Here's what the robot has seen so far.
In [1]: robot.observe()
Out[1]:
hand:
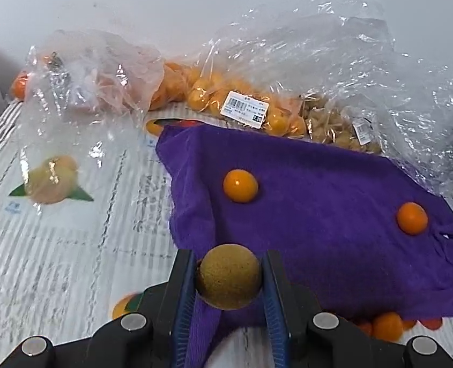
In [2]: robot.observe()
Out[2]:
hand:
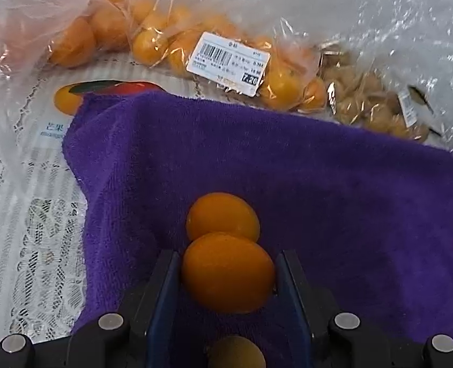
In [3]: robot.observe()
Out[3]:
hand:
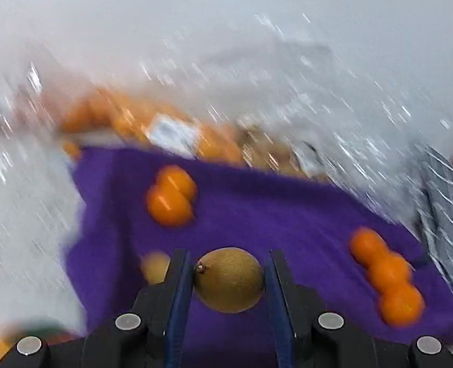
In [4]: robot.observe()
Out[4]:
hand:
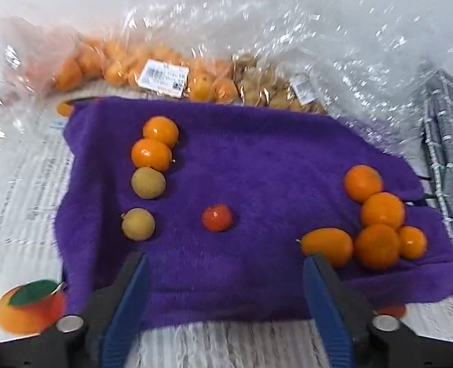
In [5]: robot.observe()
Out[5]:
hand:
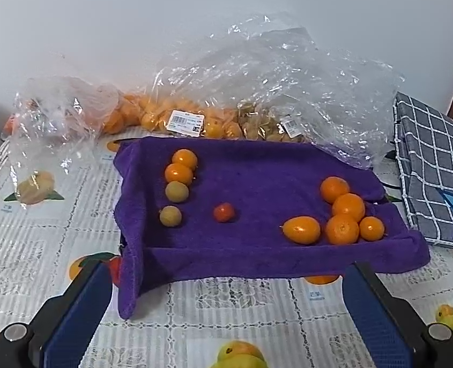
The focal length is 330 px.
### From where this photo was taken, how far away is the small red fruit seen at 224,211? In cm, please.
37.8

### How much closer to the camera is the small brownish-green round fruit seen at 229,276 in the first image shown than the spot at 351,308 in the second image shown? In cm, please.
5.9

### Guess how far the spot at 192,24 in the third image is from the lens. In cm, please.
41.4

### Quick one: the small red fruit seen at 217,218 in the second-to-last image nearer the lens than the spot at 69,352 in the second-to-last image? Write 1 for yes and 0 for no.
0

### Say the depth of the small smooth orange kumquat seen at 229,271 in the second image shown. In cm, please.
11.3

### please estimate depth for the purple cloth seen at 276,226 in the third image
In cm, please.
33.5

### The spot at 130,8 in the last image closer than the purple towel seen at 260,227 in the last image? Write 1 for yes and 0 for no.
0

